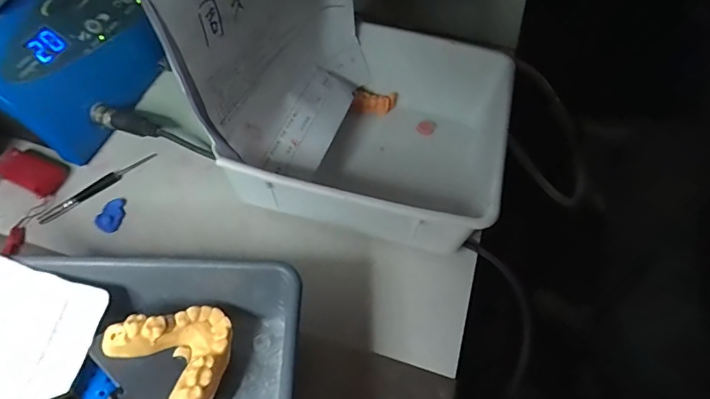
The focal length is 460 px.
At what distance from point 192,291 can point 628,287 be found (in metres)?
0.502

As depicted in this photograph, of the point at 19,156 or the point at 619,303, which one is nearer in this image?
the point at 19,156

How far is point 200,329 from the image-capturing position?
0.254 meters

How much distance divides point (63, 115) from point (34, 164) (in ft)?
0.144

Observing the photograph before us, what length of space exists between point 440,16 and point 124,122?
34.8cm

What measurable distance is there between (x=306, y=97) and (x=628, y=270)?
0.427 meters

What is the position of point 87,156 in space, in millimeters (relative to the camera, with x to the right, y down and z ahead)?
(-202, -32, 347)

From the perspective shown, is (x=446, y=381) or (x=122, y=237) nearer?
(x=446, y=381)

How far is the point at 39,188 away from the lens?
1.073 ft

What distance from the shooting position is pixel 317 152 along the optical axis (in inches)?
12.79

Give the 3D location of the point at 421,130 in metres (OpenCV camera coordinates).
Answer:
(0.054, -0.057, 0.376)

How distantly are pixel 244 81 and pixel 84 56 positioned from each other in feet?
0.477

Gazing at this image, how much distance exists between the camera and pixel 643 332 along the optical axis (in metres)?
0.557

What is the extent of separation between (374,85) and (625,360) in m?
0.489

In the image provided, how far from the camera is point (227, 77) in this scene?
263 millimetres

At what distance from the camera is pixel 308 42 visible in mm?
333

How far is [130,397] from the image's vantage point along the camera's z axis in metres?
0.232

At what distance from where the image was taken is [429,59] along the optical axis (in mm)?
359

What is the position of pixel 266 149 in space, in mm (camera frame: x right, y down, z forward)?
(-59, -34, 307)

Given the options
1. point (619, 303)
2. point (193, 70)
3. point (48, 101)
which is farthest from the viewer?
point (619, 303)

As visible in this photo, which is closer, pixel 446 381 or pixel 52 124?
pixel 446 381

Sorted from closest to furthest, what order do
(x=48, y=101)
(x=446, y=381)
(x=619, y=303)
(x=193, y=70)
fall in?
1. (x=193, y=70)
2. (x=446, y=381)
3. (x=48, y=101)
4. (x=619, y=303)

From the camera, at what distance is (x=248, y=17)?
260mm
